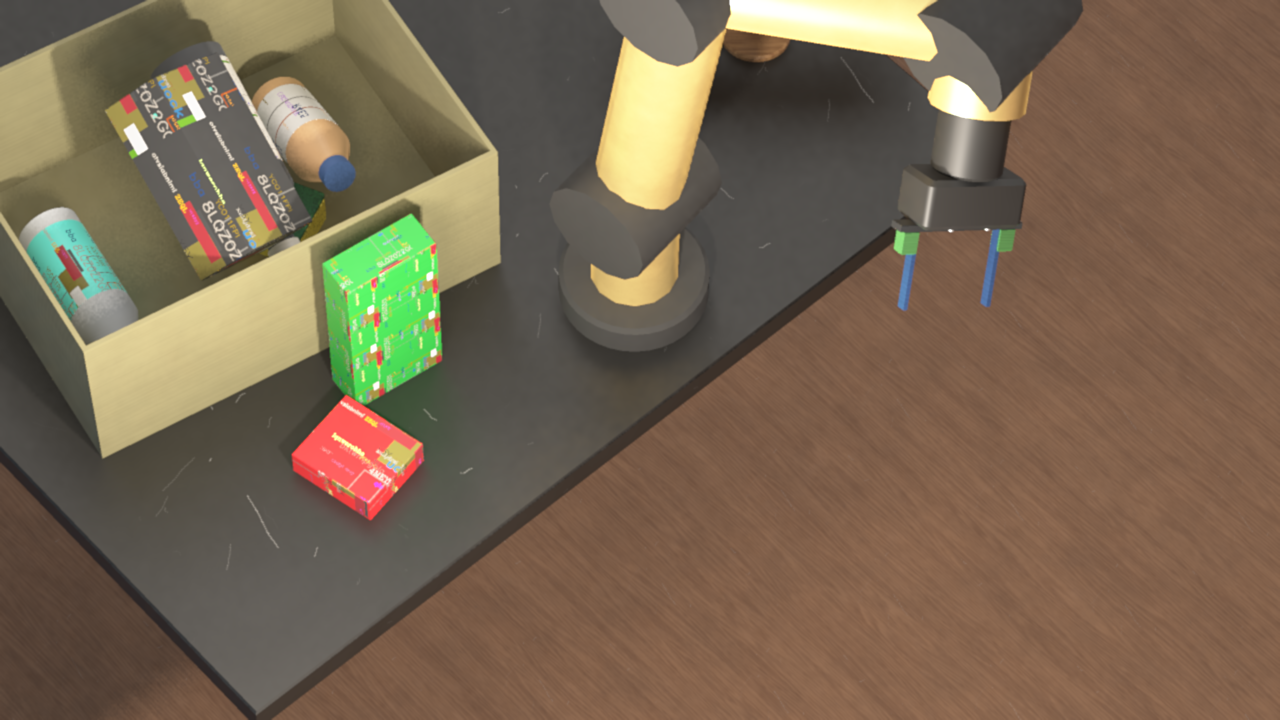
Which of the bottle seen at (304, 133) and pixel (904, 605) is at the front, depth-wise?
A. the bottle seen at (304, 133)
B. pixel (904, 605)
A

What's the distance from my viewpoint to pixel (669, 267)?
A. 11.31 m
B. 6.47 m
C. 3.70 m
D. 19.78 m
C

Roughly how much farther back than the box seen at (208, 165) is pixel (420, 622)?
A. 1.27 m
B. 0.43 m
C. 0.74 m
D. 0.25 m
C

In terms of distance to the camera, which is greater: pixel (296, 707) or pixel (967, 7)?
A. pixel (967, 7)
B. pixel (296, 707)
B

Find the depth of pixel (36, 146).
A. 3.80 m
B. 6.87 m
A

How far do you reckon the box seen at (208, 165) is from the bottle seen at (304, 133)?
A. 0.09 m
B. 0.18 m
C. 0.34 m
B

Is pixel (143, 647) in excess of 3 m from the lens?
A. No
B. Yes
B

